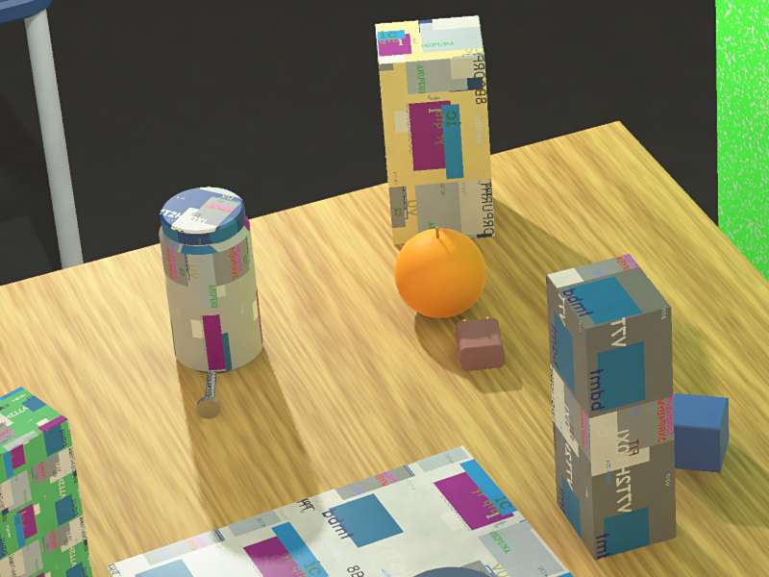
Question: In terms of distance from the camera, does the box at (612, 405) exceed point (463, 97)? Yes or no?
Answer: no

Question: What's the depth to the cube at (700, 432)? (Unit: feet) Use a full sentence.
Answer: The depth of the cube at (700, 432) is 7.8 feet.

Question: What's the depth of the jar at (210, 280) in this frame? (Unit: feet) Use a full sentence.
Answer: The scene depth at the jar at (210, 280) is 8.1 feet.

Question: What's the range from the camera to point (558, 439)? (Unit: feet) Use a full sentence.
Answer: From the lens, point (558, 439) is about 7.6 feet away.

